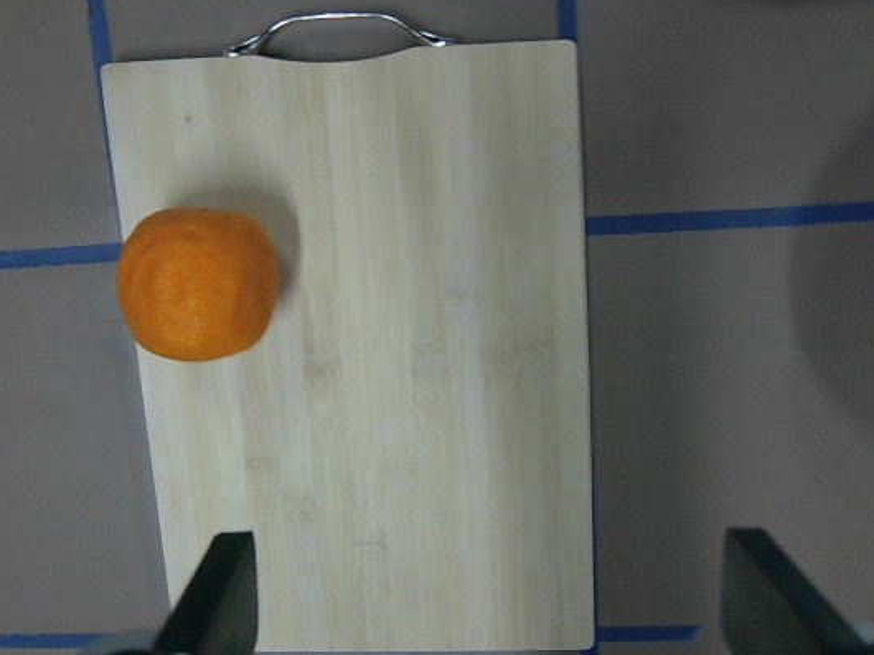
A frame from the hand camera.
the orange side-to-side offset from the fingertips (mm; count right as positive): -113
wrist image vertical delta from the gripper axis to the orange (mm; count up as positive): 41
fingertip plane to the orange (mm): 179
